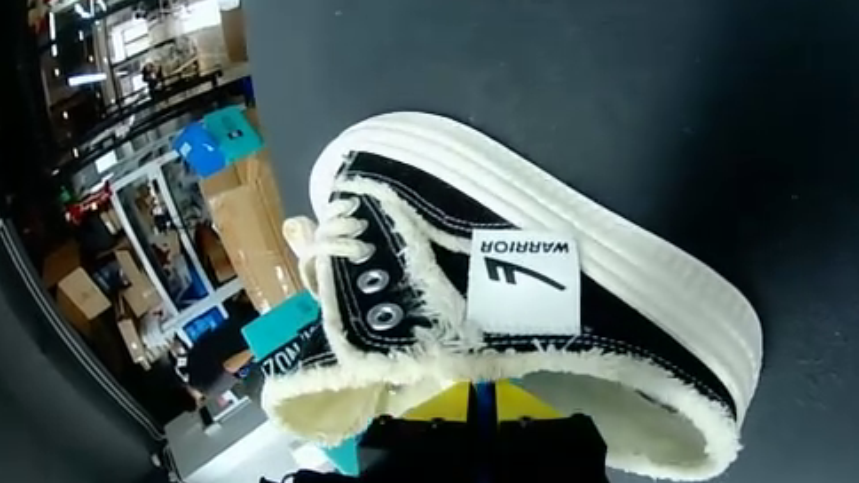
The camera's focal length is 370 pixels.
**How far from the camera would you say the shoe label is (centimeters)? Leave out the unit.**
11.4

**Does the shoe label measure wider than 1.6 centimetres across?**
Yep

